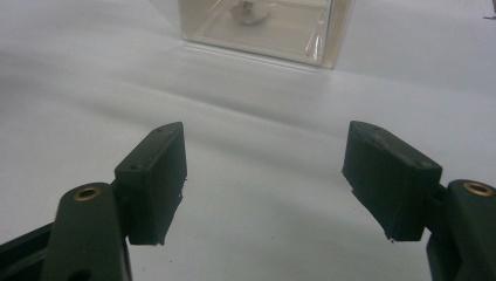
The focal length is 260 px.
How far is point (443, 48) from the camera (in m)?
0.21
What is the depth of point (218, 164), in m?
0.16
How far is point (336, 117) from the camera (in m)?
0.17
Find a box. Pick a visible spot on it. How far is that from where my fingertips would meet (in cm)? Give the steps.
Where the fingertips would meet: at (267, 155), depth ~ 11.2 cm
Box: at (263, 28), depth ~ 23.4 cm
Forward = object depth - fingertip depth = 23.4 - 11.2 = 12.2 cm
Right of the fingertips ~ 0.6 cm
Down from the fingertips ~ -11.0 cm
Straight-line distance = sqrt(forward**2 + right**2 + down**2) = sqrt(12.2**2 + 0.6**2 + (-11.0)**2) = 16.4 cm
